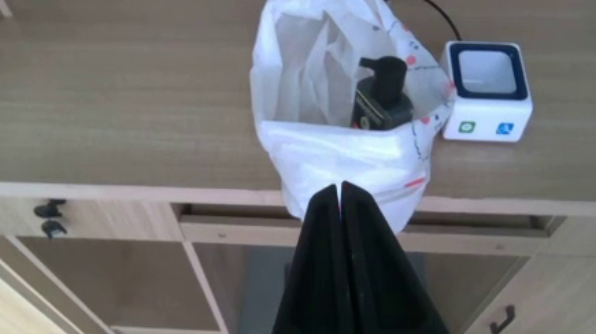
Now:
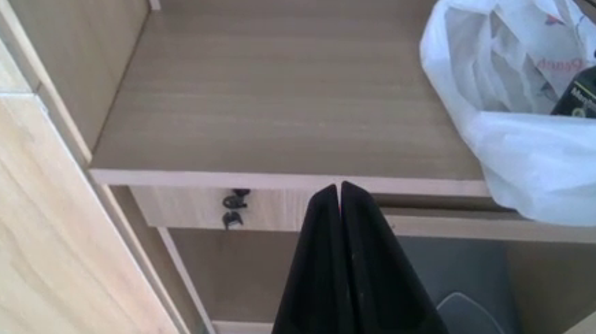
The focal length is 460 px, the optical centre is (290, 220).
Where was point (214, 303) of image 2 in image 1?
[115, 309]
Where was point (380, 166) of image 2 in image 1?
[179, 175]
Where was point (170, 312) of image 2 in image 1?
[55, 319]
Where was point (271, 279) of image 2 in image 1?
[176, 285]
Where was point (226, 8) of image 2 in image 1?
[78, 15]
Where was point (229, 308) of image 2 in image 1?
[132, 314]
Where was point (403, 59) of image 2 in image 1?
[239, 66]
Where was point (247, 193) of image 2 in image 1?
[62, 203]
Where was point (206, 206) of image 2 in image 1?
[28, 215]
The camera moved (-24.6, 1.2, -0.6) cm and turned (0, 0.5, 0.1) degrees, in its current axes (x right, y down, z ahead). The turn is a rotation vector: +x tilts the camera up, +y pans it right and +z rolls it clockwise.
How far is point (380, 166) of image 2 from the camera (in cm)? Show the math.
In image 1: (179, 175)
Lens distortion: small
Corrected for the turn = (179, 175) rotated by (0, -0.5, -0.1) degrees = (175, 175)
Shift in x = 175 - 380 = -205 px
Pixels from centre = 175 - 290 = -115 px
Depth = (focal length * move right - pixels from centre * move ahead) / shift = (460 * (-24.6) - (-115) * (-0.6)) / (-205) = (-11316 - 69) / (-205) = -11385 / (-205) = 55.5 cm
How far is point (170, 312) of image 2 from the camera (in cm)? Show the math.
In image 1: (55, 319)
Lens distortion: small
Corrected for the turn = (55, 319) rotated by (0, -0.5, -0.1) degrees = (50, 320)
Shift in x = 50 - 170 = -120 px
Pixels from centre = 50 - 290 = -240 px
Depth = (focal length * move right - pixels from centre * move ahead) / shift = (460 * (-24.6) - (-240) * (-0.6)) / (-120) = (-11316 - 144) / (-120) = -11460 / (-120) = 95.5 cm
